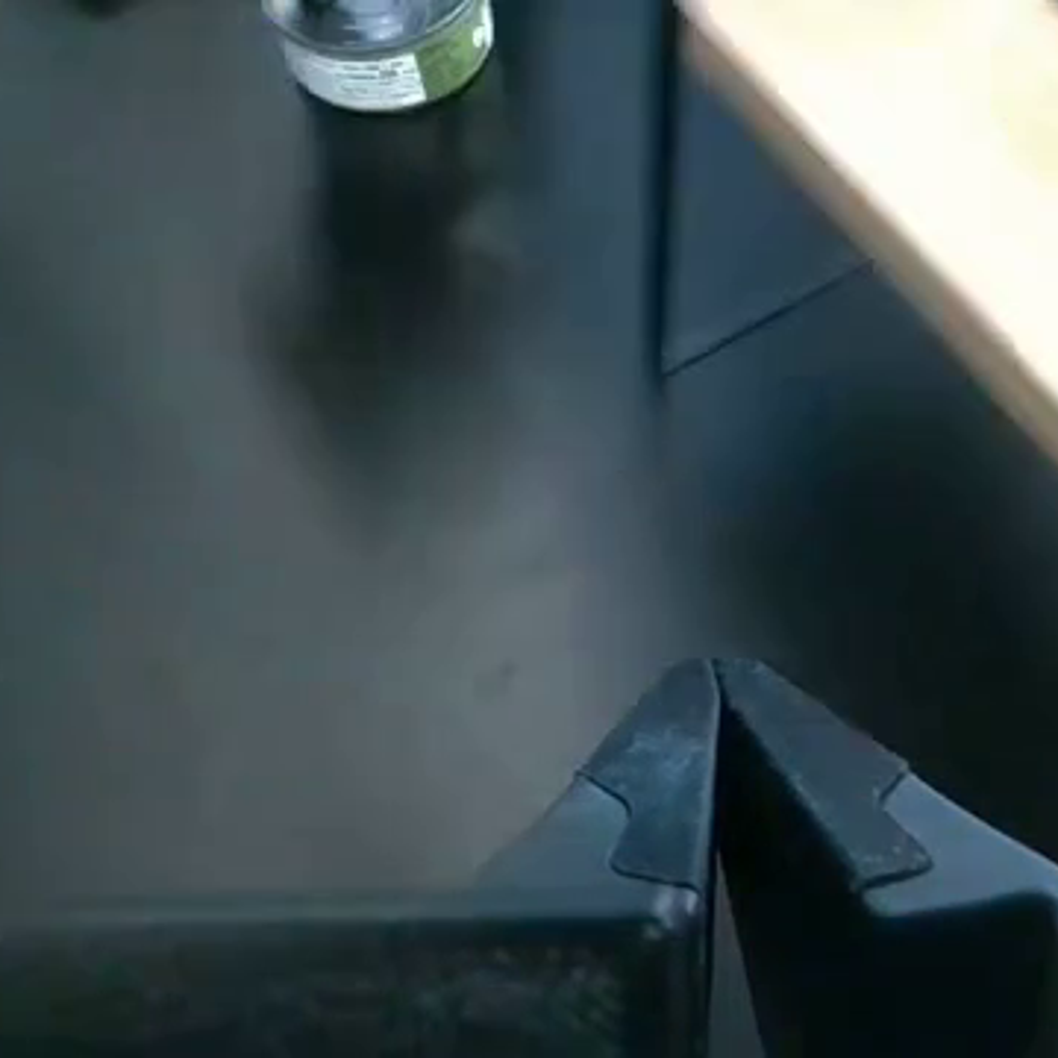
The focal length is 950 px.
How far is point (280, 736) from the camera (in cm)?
28.0
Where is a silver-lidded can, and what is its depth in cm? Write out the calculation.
Location: (383, 54)
Edges: (286, 55), (489, 55)
Span in the image = 489 - 286 = 203 px
Actual span ~ 7.8 cm
Depth = focal length * actual span / span in the image = 950 * 7.8 / 203 = 36.5 cm
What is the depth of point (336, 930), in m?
0.034
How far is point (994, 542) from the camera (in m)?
0.301
